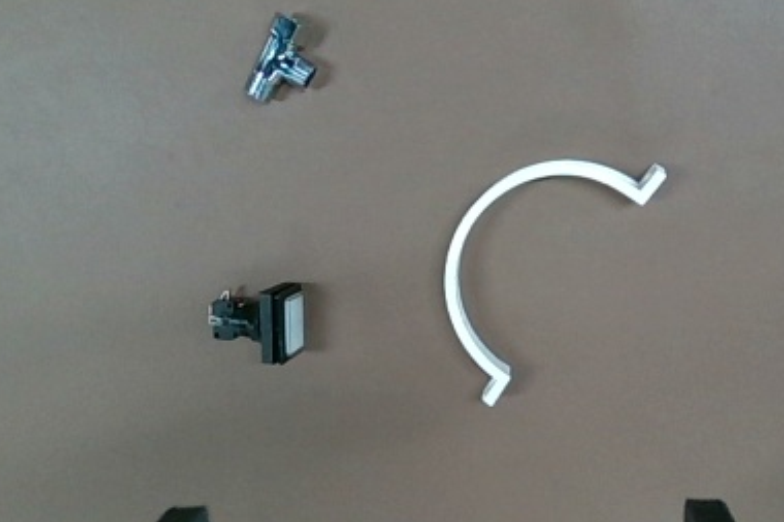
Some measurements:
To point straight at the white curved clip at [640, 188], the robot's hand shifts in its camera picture up.
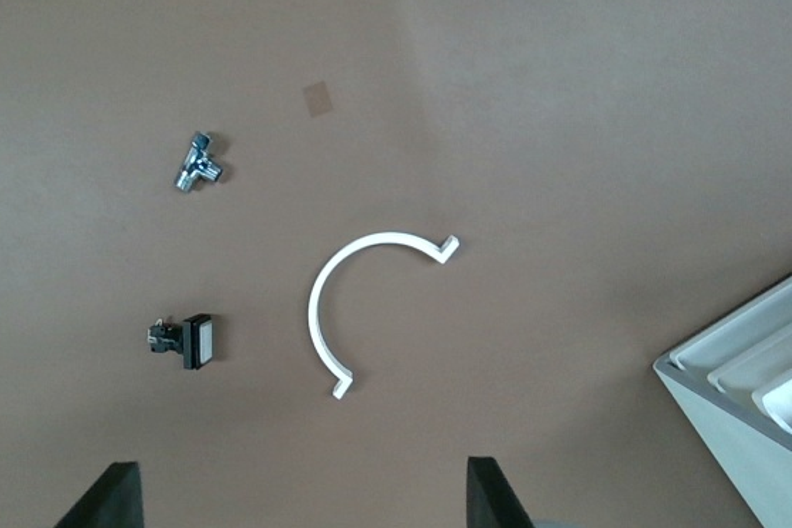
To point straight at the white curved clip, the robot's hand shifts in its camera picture up.
